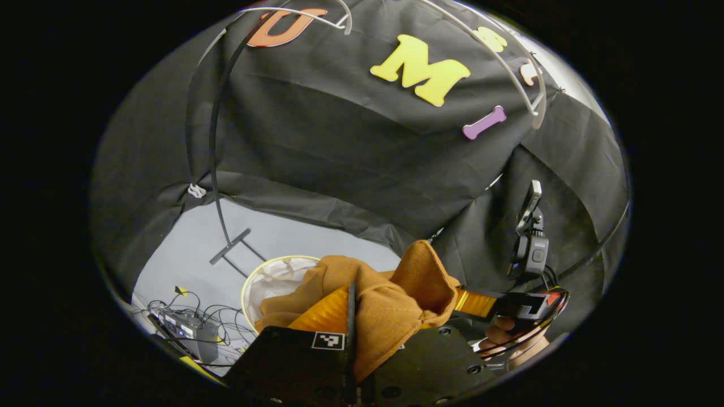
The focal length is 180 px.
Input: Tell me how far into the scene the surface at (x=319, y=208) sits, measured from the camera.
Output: Approximately 1005 millimeters
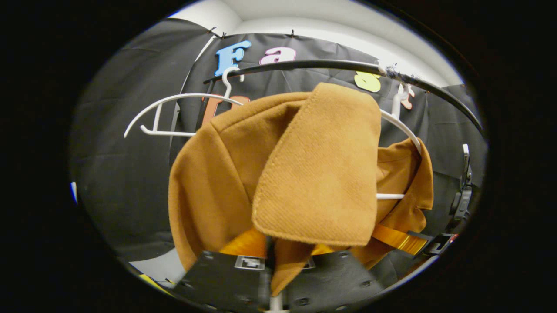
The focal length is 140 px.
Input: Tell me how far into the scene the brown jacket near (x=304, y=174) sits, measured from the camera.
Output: Approximately 57 millimeters
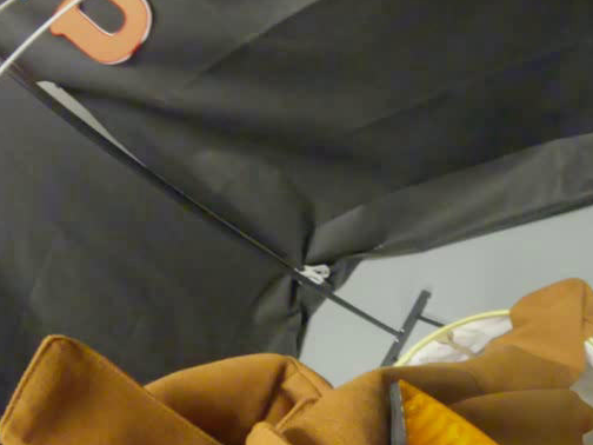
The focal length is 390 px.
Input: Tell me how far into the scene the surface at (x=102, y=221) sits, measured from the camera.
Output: Approximately 970 millimeters
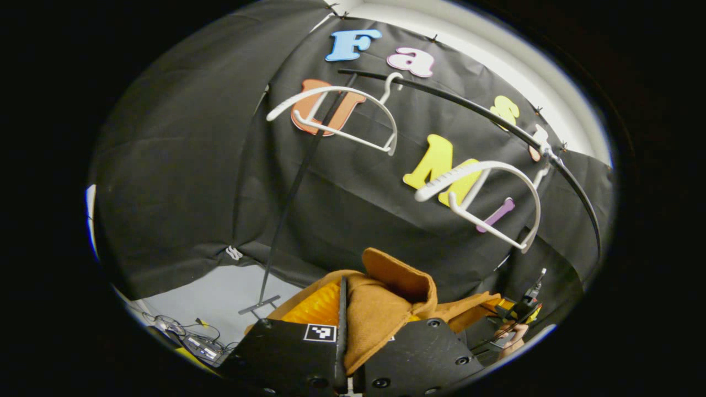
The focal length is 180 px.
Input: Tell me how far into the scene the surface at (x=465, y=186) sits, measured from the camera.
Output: Approximately 688 millimeters
